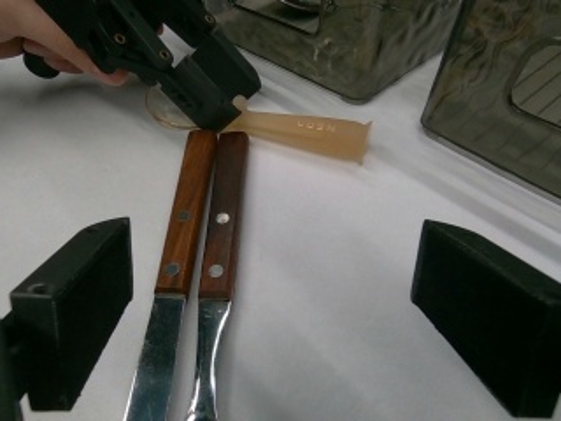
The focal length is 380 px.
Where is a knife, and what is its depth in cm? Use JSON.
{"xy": [162, 334], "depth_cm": 13.9}
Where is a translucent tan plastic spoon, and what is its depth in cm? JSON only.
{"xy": [326, 135], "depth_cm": 19.8}
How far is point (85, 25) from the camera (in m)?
0.172
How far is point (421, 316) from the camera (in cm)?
14.0
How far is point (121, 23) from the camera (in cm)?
17.5
